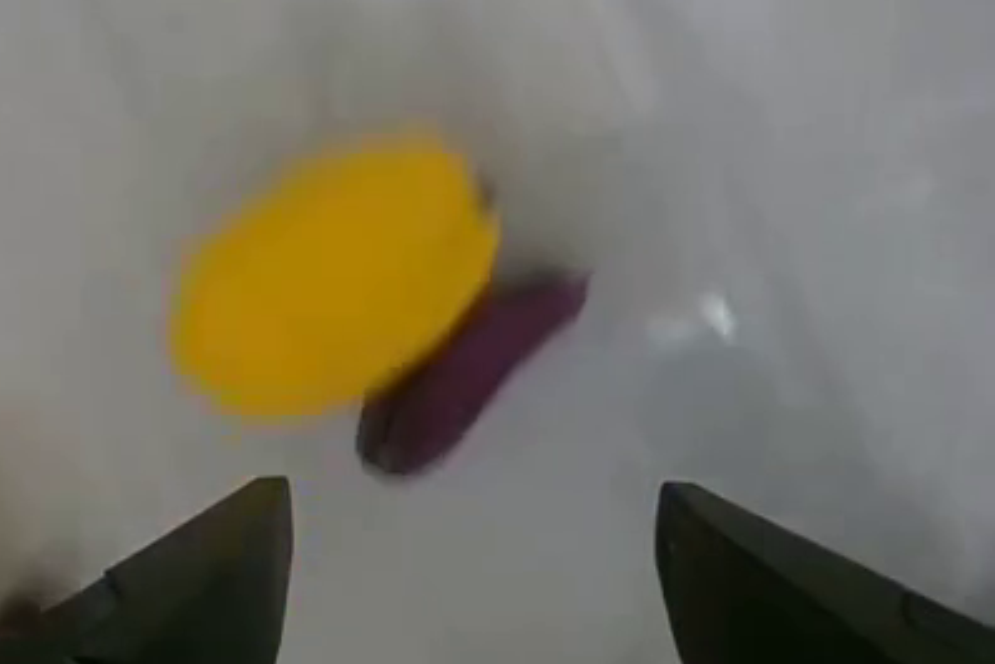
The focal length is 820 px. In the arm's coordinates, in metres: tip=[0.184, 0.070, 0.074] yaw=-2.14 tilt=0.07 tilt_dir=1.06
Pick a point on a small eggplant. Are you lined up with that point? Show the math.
Small eggplant: pixel (468, 370)
Going straight down, the gripper lands at: (478, 359)
Gap right in the picture ≈ -0.001 m
Gap up in the picture ≈ -0.002 m
Picture right, in the arm's axes = (cos(yaw), sin(yaw)) = (cos(-2.14), sin(-2.14)) = (-0.539, -0.842)
Picture up, in the arm's axes = (-sin(yaw), cos(yaw)) = (0.842, -0.539)
Move = gap right × picture right + gap up × picture up = -0.001 × (-0.539, -0.842) + (-0.002) × (0.842, -0.539) = (-0.001, 0.002) m
Goal = tip + move = (0.184, 0.070) + (-0.001, 0.002) = (0.183, 0.072) m
Length of the move = √((-0.001)² + 0.002²) = 0.002 m
Lined up (within 0.02 m)? 0.002 < 0.02, so yes
